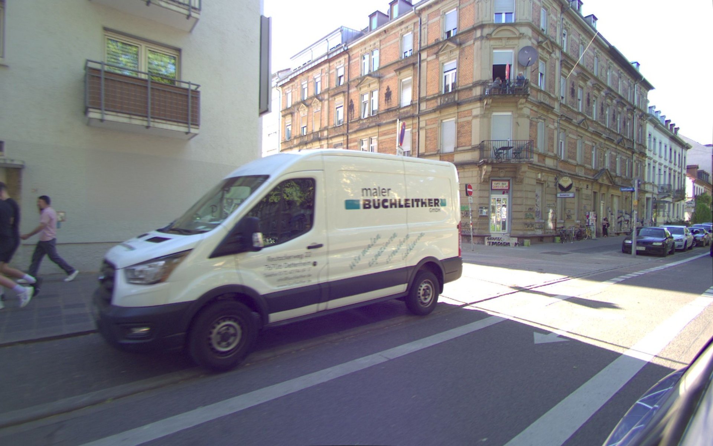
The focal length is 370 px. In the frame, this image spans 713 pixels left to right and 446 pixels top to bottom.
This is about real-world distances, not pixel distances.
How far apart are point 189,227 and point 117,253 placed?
72 centimetres

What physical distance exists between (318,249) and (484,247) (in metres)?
16.2

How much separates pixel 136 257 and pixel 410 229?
3.64m

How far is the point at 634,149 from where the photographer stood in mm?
35534

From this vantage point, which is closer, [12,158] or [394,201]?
[394,201]

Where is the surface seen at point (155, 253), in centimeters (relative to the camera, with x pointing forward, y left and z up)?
(353, 188, -32)

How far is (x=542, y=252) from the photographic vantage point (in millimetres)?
16523

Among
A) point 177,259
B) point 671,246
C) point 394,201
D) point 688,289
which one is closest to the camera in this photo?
point 177,259

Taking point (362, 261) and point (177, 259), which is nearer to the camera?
point (177, 259)

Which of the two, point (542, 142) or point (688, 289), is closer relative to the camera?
point (688, 289)

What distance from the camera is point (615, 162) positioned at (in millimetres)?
32122

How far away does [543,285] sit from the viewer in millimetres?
8626

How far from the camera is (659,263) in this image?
1364 centimetres

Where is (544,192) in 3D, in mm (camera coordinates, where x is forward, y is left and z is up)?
(23318, -12218, 1601)

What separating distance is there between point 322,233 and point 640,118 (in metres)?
44.0

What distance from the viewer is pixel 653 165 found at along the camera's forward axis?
4049cm

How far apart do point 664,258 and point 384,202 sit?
653 inches

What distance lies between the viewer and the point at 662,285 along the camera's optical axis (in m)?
8.65

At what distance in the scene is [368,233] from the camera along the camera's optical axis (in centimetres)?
506

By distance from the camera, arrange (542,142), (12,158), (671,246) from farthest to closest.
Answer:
(542,142) → (671,246) → (12,158)

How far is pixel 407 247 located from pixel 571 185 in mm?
22279

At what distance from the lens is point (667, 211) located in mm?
46245

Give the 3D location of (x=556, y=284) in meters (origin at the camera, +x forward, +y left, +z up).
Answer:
(8.70, -4.83, -1.50)
